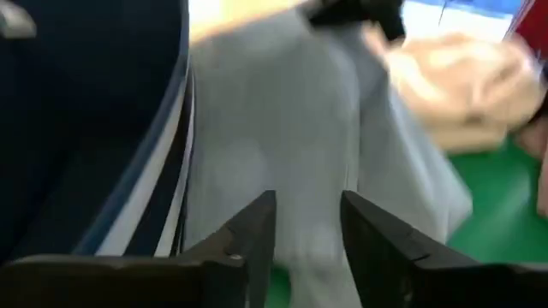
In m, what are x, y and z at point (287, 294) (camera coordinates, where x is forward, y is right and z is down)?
(0.330, 0.013, 0.165)

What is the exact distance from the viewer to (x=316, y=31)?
11.66 inches

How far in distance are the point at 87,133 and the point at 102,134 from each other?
0.073 feet

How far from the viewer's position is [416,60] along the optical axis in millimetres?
525

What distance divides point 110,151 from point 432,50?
23.62 inches

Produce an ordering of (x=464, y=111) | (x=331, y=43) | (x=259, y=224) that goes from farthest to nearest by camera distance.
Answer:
(x=464, y=111)
(x=331, y=43)
(x=259, y=224)

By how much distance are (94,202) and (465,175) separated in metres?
0.56

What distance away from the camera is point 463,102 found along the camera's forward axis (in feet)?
1.42

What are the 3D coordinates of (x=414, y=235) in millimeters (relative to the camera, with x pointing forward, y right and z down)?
(68, 34, 20)

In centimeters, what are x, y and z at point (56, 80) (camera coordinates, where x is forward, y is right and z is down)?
(37.8, -30.4, -10.5)

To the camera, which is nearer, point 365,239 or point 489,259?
point 365,239

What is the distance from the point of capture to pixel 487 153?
0.47 metres

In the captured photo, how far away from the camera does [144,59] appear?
359 mm

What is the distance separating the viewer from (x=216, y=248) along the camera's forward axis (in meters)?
0.06

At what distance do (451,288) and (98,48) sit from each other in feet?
1.41

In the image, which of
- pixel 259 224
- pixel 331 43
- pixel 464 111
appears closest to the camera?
pixel 259 224

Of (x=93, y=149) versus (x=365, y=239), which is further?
(x=93, y=149)

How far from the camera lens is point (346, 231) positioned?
9.6cm

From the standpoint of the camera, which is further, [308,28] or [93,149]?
[93,149]

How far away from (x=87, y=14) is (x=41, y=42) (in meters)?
0.08

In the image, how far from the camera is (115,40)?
1.129 feet

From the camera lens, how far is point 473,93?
1.411ft

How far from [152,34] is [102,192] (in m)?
0.23
